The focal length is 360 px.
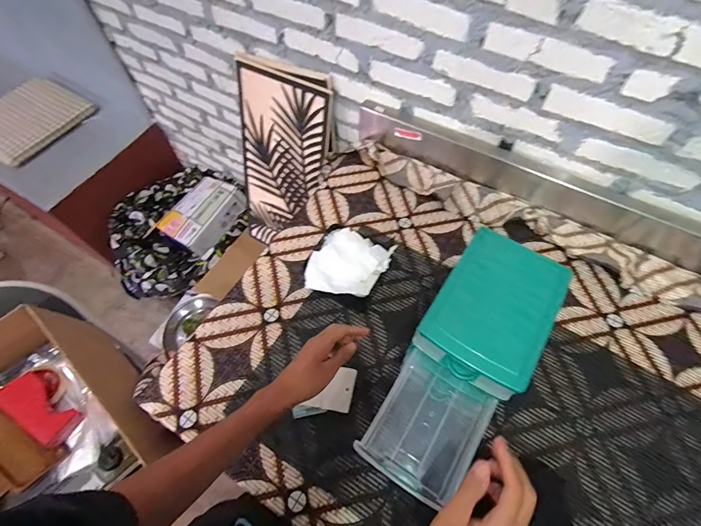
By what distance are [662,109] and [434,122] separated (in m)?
0.389

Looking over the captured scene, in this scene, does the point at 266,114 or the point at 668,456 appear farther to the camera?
the point at 266,114

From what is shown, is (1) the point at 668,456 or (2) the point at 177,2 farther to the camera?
(2) the point at 177,2

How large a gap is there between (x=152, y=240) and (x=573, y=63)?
1514 millimetres

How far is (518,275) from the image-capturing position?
47.2 centimetres

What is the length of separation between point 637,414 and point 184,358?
2.483 ft

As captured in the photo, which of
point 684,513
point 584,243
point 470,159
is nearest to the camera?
point 684,513

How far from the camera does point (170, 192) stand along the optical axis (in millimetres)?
1646

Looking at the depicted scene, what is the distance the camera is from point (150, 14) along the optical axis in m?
1.057

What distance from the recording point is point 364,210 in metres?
0.806

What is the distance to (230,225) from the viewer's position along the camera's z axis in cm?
153.2

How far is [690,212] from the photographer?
657mm

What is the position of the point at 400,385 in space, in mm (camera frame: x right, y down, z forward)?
(66, 163, 483)

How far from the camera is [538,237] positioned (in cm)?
76.1

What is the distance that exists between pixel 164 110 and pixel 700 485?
1.884 meters

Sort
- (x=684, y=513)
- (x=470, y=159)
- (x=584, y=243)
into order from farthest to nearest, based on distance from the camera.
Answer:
(x=470, y=159)
(x=584, y=243)
(x=684, y=513)

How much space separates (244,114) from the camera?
107.4 centimetres

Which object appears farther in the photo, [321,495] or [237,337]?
[237,337]

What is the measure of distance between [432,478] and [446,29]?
0.711m

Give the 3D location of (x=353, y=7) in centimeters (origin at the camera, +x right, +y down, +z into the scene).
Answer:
(0.6, -49.7, 70.6)

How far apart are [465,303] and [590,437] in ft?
1.115

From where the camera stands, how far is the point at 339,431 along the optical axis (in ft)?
1.855

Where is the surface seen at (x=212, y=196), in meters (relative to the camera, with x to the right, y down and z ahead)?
(-0.570, -0.277, 1.502)
